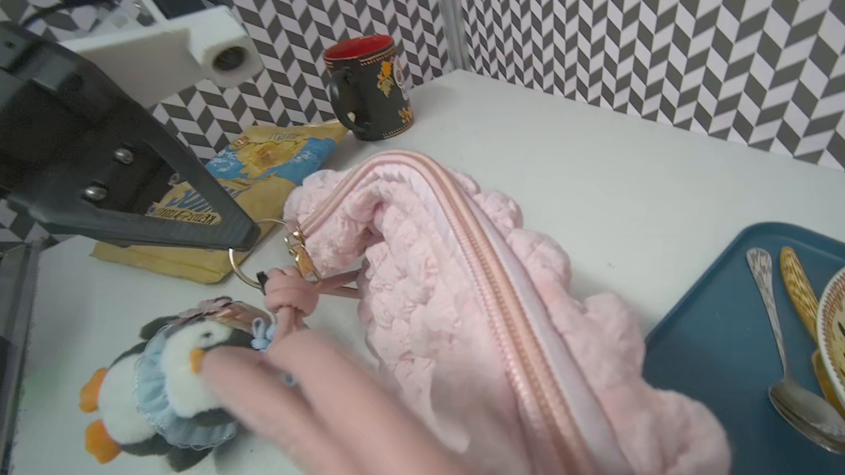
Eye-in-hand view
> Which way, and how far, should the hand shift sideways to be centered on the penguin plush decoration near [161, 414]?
7.1 inches left
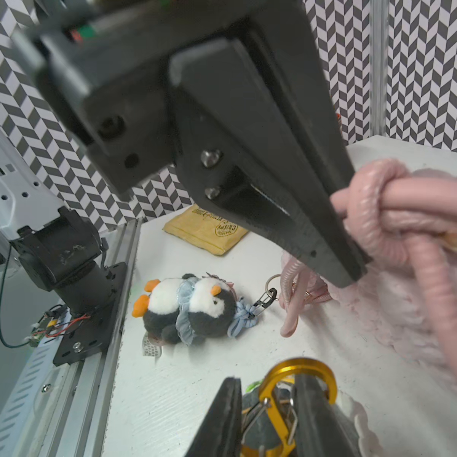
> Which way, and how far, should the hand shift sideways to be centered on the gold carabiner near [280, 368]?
0.5 inches right
